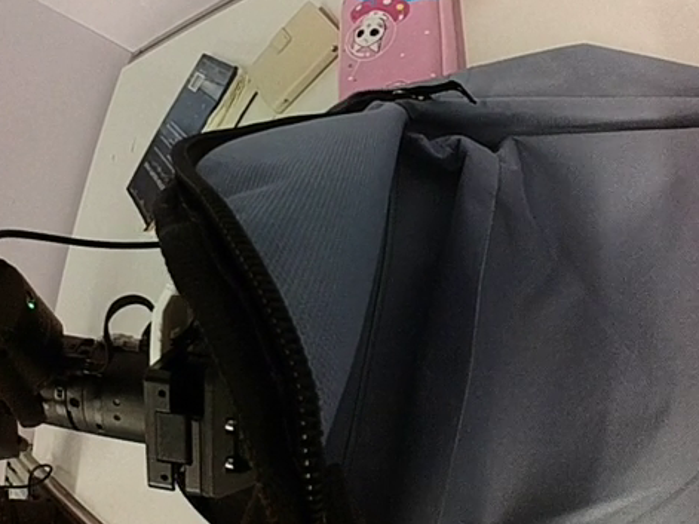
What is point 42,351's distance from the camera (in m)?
0.214

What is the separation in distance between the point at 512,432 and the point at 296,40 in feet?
1.366

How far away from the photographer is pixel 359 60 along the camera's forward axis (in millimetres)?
391

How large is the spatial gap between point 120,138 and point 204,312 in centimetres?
76.0

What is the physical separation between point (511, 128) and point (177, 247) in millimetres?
224

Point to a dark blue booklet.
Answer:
(177,132)

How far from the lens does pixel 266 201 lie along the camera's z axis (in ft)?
0.410

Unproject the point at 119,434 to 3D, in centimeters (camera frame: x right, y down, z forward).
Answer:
(-12.1, 9.4, 24.5)

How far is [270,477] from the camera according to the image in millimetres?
80

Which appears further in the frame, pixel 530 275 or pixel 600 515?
pixel 530 275

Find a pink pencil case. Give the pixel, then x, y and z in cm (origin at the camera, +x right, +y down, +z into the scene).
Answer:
[402,17], at (4.5, -19.4, 37.5)

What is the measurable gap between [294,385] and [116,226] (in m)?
0.667

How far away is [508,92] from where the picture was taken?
0.280m

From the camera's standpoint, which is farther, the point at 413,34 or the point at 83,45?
the point at 83,45

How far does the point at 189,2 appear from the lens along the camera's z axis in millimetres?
708

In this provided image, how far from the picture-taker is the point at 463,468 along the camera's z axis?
0.238 metres

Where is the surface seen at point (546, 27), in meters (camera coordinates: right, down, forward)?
(0.151, -0.172, 0.336)

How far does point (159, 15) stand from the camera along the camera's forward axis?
2.448 feet

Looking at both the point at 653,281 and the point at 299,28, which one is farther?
the point at 299,28
